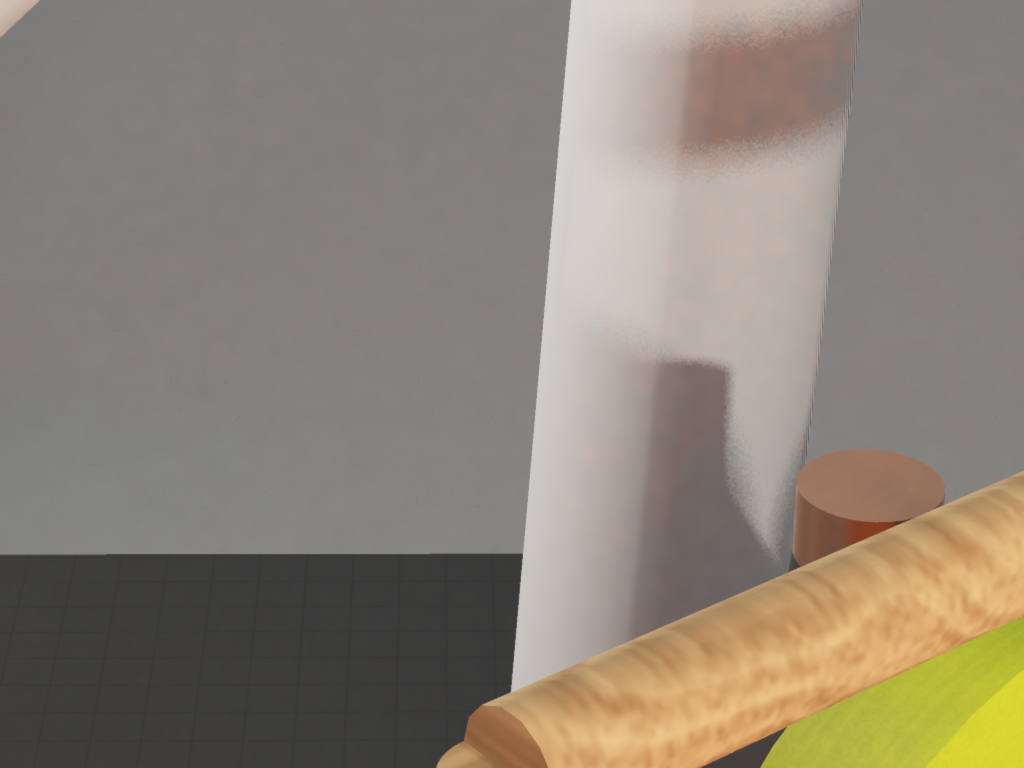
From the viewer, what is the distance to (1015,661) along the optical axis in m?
0.467

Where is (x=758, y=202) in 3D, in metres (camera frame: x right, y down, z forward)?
(0.058, -0.042, 0.735)

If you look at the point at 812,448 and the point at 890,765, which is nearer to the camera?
the point at 890,765

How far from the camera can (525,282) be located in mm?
3205

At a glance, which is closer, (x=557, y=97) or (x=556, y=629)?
(x=556, y=629)

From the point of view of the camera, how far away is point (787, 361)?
759mm

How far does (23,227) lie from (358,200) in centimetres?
35.8

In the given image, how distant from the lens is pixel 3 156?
11.396 feet

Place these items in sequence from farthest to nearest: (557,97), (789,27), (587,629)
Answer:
(557,97) > (587,629) > (789,27)

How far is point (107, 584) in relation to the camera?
119.2cm

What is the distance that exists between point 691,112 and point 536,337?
93.33 inches

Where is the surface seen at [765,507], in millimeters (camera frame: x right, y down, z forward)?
(62, 30, 773)

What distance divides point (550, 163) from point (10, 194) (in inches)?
23.26

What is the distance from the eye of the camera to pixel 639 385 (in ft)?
2.471

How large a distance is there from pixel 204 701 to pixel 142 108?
2533 millimetres

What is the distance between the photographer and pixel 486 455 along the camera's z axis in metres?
2.882

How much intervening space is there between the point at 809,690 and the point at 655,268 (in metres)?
0.330

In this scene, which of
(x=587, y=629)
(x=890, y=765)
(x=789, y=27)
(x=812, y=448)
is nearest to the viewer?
(x=890, y=765)

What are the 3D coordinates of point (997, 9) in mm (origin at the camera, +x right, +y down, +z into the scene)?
(604, -466, 3907)

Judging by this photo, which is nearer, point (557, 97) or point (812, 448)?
point (812, 448)

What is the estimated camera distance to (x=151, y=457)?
9.424 ft

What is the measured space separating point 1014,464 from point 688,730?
8.238 ft

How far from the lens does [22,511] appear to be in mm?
2783
